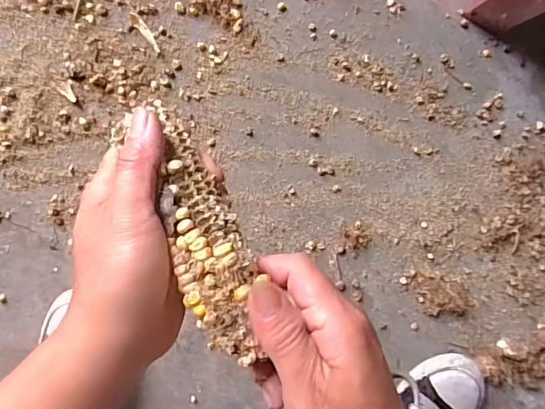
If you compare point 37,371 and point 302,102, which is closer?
point 37,371

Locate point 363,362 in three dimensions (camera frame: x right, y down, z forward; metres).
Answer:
(0.039, 0.067, 0.200)

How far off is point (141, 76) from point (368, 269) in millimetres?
349

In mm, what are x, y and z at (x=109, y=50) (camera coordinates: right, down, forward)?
(-184, -174, 504)

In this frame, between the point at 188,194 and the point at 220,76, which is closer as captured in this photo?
the point at 188,194

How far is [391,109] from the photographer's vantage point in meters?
0.528

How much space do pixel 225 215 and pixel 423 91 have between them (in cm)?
38.9

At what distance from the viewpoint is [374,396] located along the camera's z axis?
20.0 cm

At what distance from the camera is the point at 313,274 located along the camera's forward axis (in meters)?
0.215

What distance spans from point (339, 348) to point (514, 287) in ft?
1.492

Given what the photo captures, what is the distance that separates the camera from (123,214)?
0.203 meters

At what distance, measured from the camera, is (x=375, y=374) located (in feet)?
0.665

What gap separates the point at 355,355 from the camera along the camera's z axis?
0.652 feet

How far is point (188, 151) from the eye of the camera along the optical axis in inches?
9.03

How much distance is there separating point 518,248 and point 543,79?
0.205m

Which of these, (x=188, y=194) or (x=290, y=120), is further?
(x=290, y=120)

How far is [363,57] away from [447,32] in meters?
0.102

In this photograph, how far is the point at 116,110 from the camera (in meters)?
0.513

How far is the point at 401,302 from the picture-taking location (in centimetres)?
56.1

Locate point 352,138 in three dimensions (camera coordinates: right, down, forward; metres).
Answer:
(0.095, -0.078, 0.532)

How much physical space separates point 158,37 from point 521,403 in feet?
2.049
